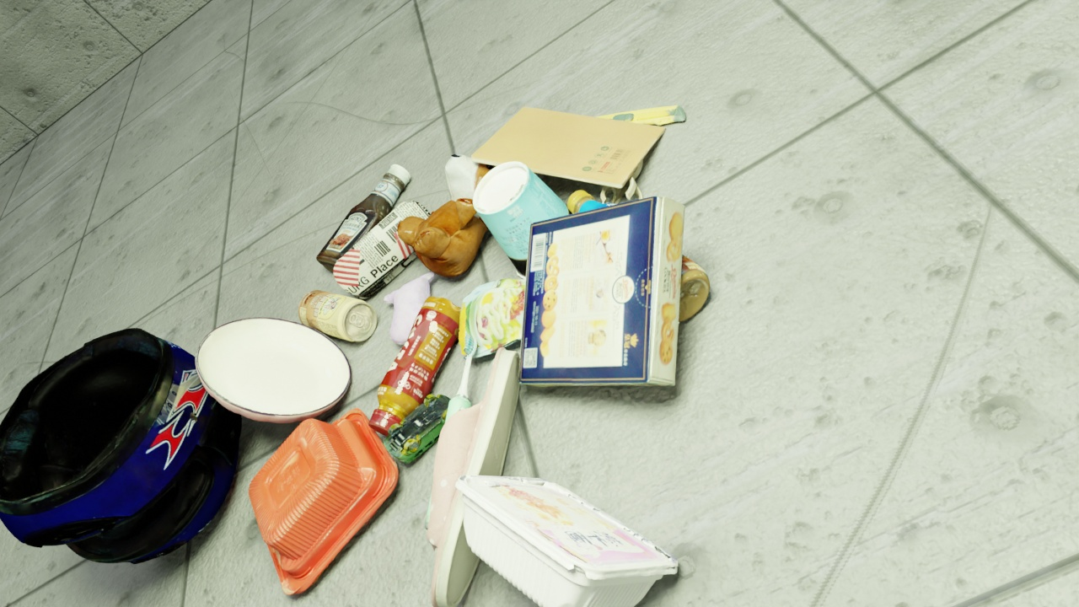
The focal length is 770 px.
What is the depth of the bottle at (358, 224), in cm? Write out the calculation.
Endpoints: (406, 170), (321, 264)
Physical size ≈ 19.7 cm
Size in pixels = sqrt((406 - 321)^2 + (264 - 170)^2) = 127 px
Depth = focal length * physical size / size in pixels = 770 * 19.7 / 127 = 119.4 cm
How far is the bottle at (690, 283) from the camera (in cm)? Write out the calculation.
Endpoints: (579, 189), (702, 310)
Physical size ≈ 18.9 cm
Size in pixels = sqrt((702 - 579)^2 + (310 - 189)^2) = 173 px
Depth = focal length * physical size / size in pixels = 770 * 18.9 / 173 = 84.1 cm
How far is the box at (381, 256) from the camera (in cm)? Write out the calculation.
Endpoints: (343, 289), (428, 210)
Physical size ≈ 16.4 cm
Size in pixels = sqrt((428 - 343)^2 + (289 - 210)^2) = 116 px
Depth = focal length * physical size / size in pixels = 770 * 16.4 / 116 = 108.9 cm
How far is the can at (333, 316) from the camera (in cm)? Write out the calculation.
Endpoints: (299, 306), (377, 326)
Physical size ≈ 11.3 cm
Size in pixels = sqrt((377 - 299)^2 + (326 - 306)^2) = 81 px
Depth = focal length * physical size / size in pixels = 770 * 11.3 / 81 = 107.4 cm
